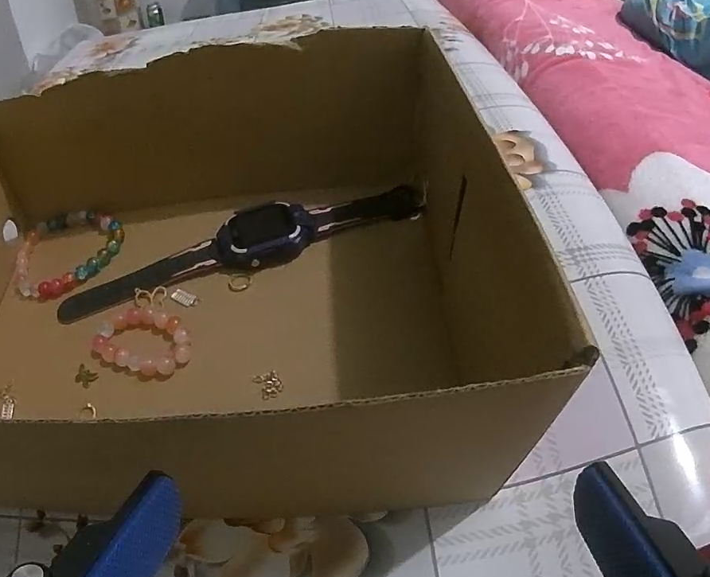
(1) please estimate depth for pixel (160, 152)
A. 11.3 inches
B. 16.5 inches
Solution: A
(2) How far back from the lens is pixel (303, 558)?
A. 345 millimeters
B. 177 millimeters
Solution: B
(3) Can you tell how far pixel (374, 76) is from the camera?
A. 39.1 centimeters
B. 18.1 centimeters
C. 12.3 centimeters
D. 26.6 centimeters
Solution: D
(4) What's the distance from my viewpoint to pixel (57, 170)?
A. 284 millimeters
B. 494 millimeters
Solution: A
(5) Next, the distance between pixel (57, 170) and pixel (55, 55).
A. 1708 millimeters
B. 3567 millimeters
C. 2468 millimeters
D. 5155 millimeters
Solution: A
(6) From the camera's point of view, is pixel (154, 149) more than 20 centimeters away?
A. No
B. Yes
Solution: B
